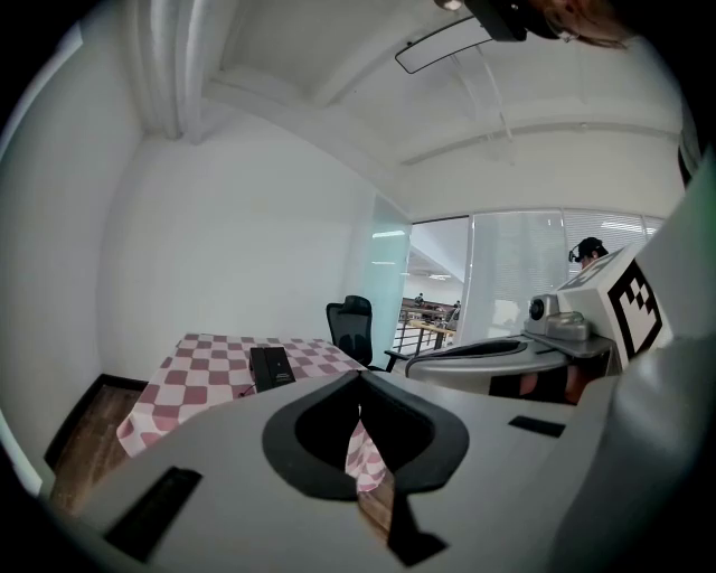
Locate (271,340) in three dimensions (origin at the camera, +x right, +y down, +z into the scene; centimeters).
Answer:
(-47.7, 29.4, 83.9)

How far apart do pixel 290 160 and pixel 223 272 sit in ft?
3.83

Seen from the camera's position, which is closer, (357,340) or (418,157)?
(357,340)

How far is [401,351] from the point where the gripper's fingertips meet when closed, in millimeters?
3436

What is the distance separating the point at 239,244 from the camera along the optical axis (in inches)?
45.11

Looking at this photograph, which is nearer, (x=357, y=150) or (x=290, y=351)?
(x=290, y=351)

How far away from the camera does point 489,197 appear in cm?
169.6

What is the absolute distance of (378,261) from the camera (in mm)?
2155

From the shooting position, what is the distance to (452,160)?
2.04 metres

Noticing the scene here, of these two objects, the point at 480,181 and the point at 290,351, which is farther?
the point at 480,181

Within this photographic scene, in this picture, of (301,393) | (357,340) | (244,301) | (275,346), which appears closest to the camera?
(301,393)

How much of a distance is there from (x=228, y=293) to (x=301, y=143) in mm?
1562

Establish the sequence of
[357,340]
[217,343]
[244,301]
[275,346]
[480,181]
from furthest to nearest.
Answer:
[480,181], [357,340], [244,301], [275,346], [217,343]

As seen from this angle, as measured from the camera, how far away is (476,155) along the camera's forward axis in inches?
69.76

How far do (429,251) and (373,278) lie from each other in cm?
133.2

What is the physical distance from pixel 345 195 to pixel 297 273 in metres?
1.02

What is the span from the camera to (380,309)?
89.53 inches

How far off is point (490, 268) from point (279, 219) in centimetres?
229.4

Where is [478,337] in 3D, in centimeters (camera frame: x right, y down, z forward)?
(138.8, 58.8, 168.3)

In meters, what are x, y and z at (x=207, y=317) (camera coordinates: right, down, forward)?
(-1.149, 0.231, 1.021)

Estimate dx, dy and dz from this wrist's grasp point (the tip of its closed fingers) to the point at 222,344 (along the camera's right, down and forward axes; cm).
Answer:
(-63.1, 20.8, 51.5)

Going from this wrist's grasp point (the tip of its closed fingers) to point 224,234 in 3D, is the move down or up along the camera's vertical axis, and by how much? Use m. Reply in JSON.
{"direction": "up", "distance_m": 0.454}

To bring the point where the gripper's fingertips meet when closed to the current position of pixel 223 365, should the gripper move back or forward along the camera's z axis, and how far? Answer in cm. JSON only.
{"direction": "forward", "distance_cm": 36.7}

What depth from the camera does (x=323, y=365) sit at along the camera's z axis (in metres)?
0.70

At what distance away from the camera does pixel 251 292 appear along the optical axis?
124.1cm

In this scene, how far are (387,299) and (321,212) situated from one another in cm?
142.2

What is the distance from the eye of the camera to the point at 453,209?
204.7cm
